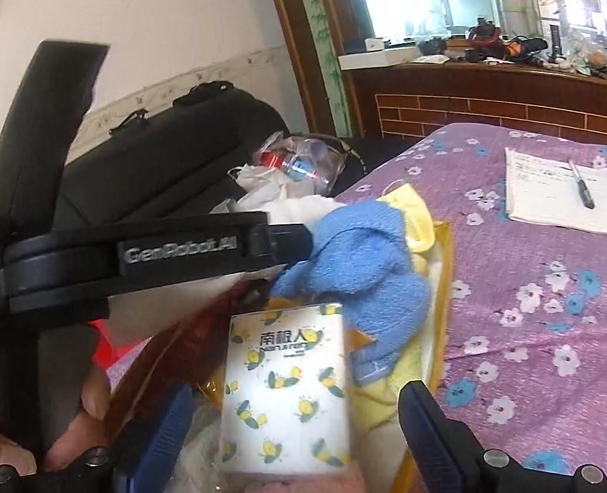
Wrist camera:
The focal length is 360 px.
Prompt: Give the depth of the point at (x=446, y=224) relative to the camera. I need it in inches. A rough figure will do. Number only.
Response: 11

Prompt: Looking at this photo, what's the depth of the point at (x=547, y=179) (inches)? A rough figure will do. Number only.
Response: 15

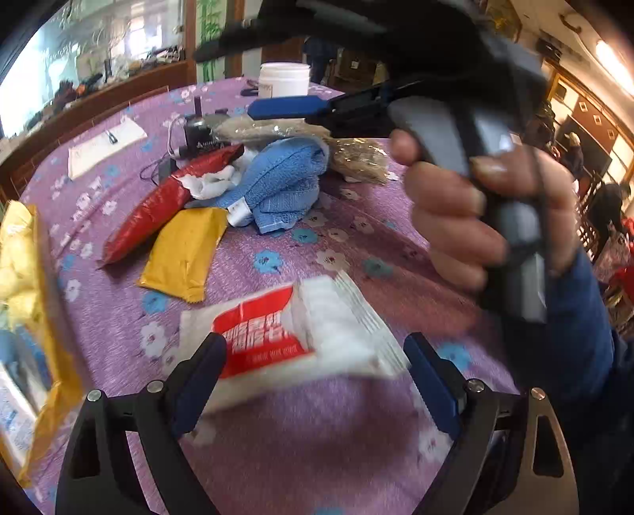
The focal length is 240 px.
Prompt: Give the depth of the point at (x=424, y=222) relative to the camera. I need it in inches. A rough figure will do. Number only.
Response: 4

Prompt: Looking at this photo, what's the depth of the point at (x=453, y=261) (inches)? A rough figure will do. Number only.
Response: 4

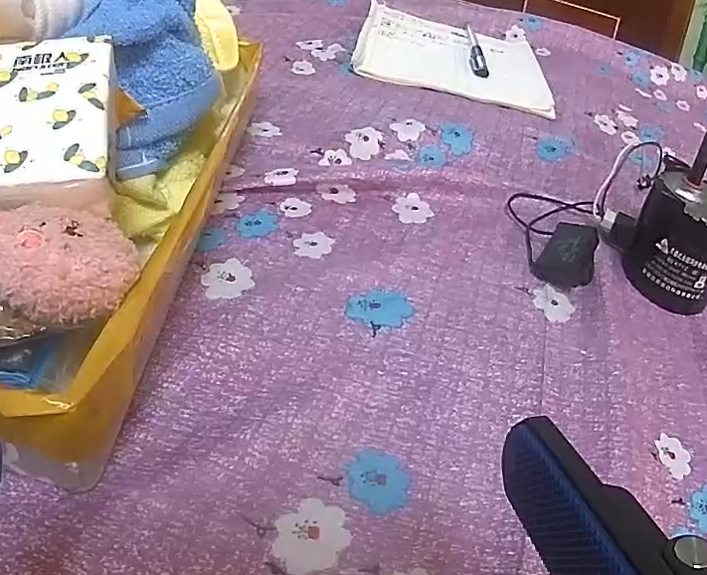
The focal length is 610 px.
Prompt: Give the depth of the point at (x=299, y=312) relative to the camera. I need it in inches. A rough figure will do. Number only.
Response: 10

Prompt: Looking at this photo, what's the depth of the point at (x=143, y=285) (inches)? A rough figure will do. Number only.
Response: 7

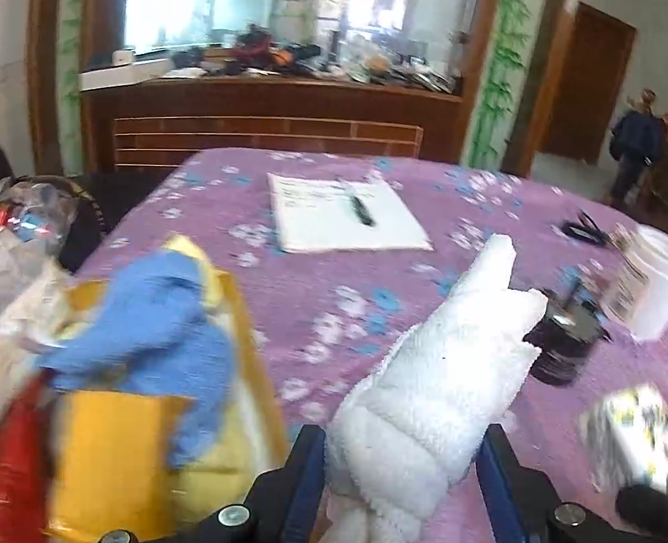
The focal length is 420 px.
Prompt: Give the depth of the point at (x=471, y=42) relative to the camera. I need it in inches. A rough figure will do. Number only.
Response: 43

Prompt: Looking at this photo, what's the depth of the point at (x=202, y=393) (inches)? A rough figure will do. Number only.
Response: 7

